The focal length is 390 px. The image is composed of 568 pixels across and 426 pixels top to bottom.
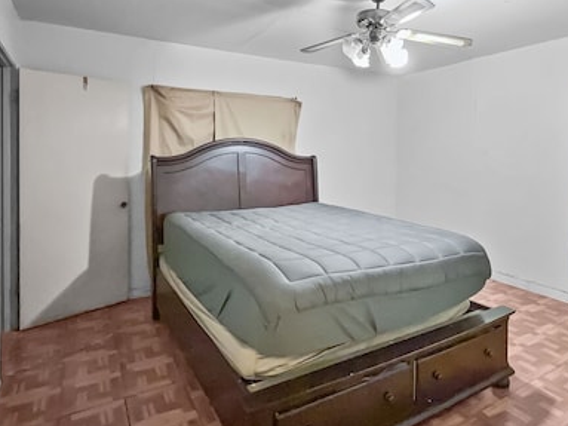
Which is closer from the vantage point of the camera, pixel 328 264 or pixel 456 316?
pixel 328 264

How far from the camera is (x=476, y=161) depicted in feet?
13.1

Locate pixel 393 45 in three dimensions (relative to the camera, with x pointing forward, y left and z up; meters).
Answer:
(2.26, -0.69, 1.05)

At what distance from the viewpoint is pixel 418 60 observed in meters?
3.97

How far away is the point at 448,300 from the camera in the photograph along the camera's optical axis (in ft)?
6.71

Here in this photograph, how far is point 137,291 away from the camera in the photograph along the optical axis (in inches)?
153

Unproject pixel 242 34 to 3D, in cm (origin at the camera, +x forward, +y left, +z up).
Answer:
(332, 36, 158)

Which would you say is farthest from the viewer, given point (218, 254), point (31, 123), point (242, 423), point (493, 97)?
point (493, 97)

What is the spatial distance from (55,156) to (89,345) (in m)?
1.44

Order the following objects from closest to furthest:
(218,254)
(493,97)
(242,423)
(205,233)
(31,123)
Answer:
(242,423), (218,254), (205,233), (31,123), (493,97)

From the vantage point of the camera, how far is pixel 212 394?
2120 millimetres

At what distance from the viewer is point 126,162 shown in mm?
3617

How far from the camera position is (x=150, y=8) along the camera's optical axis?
278 cm

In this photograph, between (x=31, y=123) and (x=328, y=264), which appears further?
(x=31, y=123)

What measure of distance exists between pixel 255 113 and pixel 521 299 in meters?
3.10

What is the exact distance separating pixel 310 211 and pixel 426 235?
1.29 metres

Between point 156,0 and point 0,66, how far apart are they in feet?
4.16

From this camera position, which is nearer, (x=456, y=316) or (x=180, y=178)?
(x=456, y=316)

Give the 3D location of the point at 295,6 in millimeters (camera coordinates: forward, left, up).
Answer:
(2592, -89, 1463)

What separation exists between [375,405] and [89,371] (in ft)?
5.77

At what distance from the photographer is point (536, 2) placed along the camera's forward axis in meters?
2.29

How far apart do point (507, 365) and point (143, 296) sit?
303cm

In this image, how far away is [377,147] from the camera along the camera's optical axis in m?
4.97
